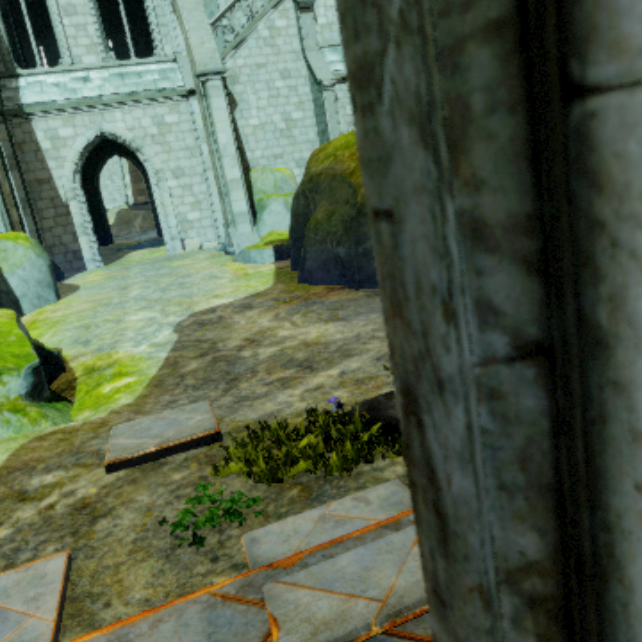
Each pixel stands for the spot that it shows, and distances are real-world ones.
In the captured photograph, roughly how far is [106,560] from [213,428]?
1609 millimetres

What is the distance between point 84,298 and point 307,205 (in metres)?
6.68

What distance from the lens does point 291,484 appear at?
14.4 feet

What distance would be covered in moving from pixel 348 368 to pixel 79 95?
17.9m

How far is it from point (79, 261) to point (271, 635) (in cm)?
2106

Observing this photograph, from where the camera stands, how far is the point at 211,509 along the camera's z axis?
413cm

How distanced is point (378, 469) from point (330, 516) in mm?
837

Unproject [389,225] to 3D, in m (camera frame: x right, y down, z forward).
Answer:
(0.05, -0.06, 0.38)

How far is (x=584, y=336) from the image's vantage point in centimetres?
33

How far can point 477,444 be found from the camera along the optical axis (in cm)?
38

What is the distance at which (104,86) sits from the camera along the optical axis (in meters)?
20.6

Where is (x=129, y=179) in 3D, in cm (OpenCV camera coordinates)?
(-1520, -1144, 4634)

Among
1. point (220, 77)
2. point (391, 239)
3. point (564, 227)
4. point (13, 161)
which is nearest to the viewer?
point (564, 227)

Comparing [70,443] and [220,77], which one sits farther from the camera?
[220,77]

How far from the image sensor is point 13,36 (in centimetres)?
2600

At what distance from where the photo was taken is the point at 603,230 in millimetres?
311

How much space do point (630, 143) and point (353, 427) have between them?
4.72 meters

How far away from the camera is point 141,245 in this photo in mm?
30552

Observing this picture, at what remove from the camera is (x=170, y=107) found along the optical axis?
21.3 m

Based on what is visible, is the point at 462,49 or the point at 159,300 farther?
the point at 159,300

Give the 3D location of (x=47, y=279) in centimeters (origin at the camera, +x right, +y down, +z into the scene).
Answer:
(-722, -115, 1563)

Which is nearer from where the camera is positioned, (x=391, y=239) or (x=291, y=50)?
(x=391, y=239)

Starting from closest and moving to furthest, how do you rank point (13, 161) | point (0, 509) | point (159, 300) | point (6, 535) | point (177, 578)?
point (177, 578), point (6, 535), point (0, 509), point (159, 300), point (13, 161)
